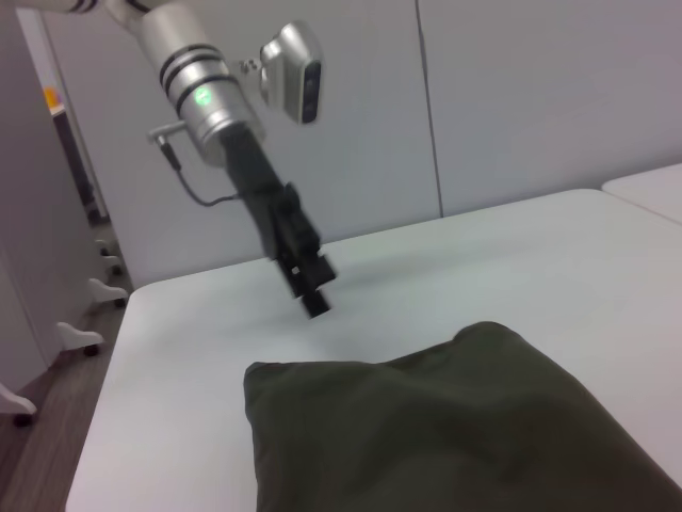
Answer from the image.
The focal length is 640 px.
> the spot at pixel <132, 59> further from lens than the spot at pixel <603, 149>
no
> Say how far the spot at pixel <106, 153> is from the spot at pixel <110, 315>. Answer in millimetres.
1948 millimeters
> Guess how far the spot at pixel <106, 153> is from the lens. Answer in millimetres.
724 millimeters
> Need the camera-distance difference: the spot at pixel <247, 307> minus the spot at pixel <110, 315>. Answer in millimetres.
-1857 millimeters
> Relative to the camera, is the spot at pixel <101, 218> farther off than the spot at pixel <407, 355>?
yes
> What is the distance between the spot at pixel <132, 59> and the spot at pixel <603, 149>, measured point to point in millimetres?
592 millimeters
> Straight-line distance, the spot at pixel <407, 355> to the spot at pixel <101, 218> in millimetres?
3733 millimeters
